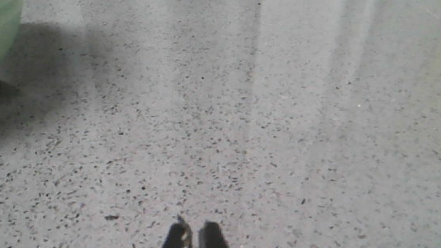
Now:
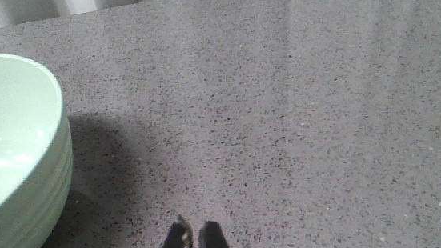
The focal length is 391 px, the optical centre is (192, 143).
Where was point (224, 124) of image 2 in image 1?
[188, 39]
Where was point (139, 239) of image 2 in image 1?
[83, 106]
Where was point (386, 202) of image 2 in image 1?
[341, 96]
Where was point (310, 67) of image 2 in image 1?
[277, 11]
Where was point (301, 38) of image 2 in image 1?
out of view
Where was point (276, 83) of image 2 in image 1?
[243, 18]
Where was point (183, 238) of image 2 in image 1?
on the gripper
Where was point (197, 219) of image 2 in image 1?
[148, 97]
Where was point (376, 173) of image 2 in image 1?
[333, 78]
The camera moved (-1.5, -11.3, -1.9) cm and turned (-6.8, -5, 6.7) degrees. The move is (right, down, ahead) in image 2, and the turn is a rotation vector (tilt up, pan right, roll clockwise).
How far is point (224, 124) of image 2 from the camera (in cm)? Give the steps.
Same point in image 1: (188, 39)
Lens distortion: small
Without the rotation = (188, 39) rotated by (6.8, 5, -6.7) degrees = (207, -13)
Parallax in y = -13 - 124 = -137 px
Pixels from centre = -13 - 143 = -156 px
Depth = (focal length * move down - pixels from centre * move ahead) / parallax = (391 * (-11.3) - (-156) * (-1.9)) / (-137) = (-4418.3 - 296.4) / (-137) = -4714.7 / (-137) = 34.4 cm
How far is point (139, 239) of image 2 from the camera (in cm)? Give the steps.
Same point in image 1: (83, 106)
Lens distortion: small
Without the rotation = (83, 106) rotated by (6.8, 5, -6.7) degrees = (111, 71)
Parallax in y = 71 - 239 = -168 px
Pixels from centre = 71 - 143 = -72 px
Depth = (focal length * move down - pixels from centre * move ahead) / parallax = (391 * (-11.3) - (-72) * (-1.9)) / (-168) = (-4418.3 - 136.8) / (-168) = -4555.1 / (-168) = 27.1 cm
